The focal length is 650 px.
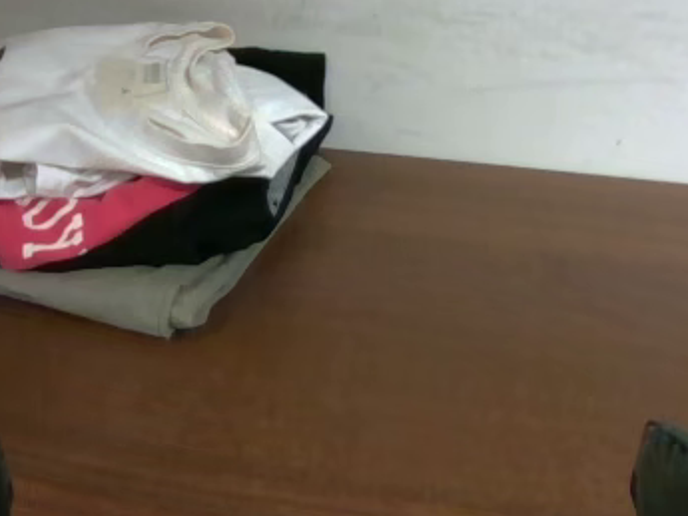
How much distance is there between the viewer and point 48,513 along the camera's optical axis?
0.934 feet

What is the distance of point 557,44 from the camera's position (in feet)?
1.845

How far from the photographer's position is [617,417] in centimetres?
35.0

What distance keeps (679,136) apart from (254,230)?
407mm

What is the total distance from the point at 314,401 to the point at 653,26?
1.422 feet

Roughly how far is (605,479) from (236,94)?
0.312 metres

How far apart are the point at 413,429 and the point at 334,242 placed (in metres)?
0.189

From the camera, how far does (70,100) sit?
407 mm

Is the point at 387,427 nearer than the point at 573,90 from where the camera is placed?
Yes

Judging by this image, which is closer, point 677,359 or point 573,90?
point 677,359

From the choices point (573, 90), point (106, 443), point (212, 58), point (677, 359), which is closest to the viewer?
point (106, 443)

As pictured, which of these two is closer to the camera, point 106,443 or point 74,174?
point 106,443

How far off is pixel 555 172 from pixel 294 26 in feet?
0.925

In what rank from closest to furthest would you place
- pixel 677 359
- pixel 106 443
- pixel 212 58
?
1. pixel 106 443
2. pixel 677 359
3. pixel 212 58

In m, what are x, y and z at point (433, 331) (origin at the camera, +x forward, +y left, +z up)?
(0.406, -0.055, -0.045)

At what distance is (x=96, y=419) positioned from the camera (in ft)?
1.087

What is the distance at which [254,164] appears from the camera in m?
0.405

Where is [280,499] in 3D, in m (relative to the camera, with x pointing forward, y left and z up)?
(0.297, 0.029, -0.109)

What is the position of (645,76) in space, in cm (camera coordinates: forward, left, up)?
(56.4, -26.3, 15.9)

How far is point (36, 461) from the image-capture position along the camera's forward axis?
0.308 metres

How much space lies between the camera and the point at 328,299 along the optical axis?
0.428 m

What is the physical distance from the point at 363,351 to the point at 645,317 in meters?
0.189

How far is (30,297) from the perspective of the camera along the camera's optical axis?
0.394 m
